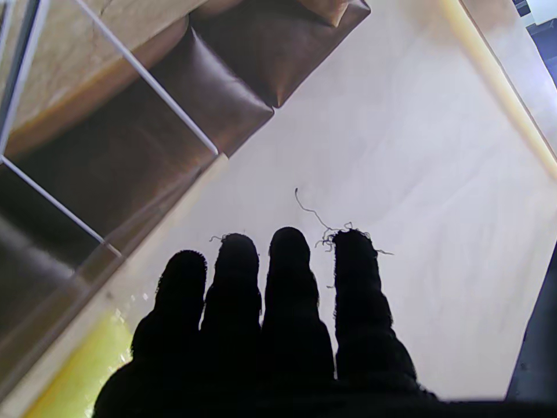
Operator: Say the depth of the spot at (413, 273).
Robot: 70.1 cm
Operator: Say the depth of the spot at (42, 96).
Robot: 34.6 cm
Operator: Say the depth of the spot at (523, 86).
Robot: 96.2 cm
Operator: Say the depth of the spot at (485, 302).
Robot: 80.6 cm
Operator: Say the depth of the spot at (458, 73).
Robot: 88.0 cm
Operator: Say the depth of the spot at (452, 334).
Robot: 73.4 cm
Operator: Give me the depth of the spot at (503, 267).
Robot: 86.0 cm
